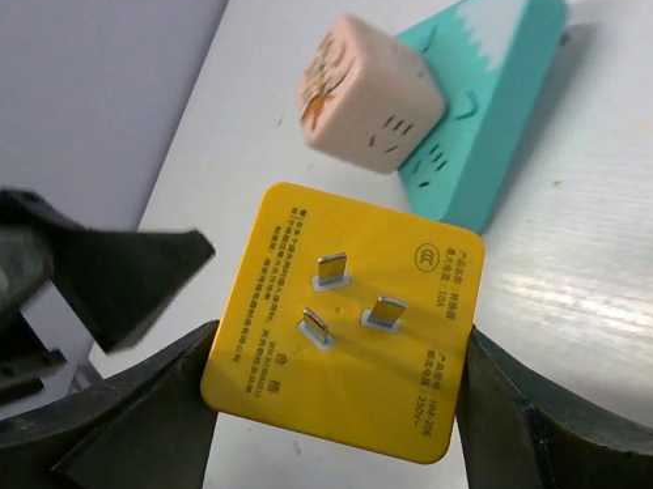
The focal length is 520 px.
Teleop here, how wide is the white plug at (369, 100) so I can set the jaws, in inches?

about 2.9 inches

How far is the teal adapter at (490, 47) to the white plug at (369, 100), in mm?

about 66 millimeters

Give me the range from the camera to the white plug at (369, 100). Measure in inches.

about 9.9 inches

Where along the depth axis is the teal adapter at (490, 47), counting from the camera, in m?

about 0.255 meters

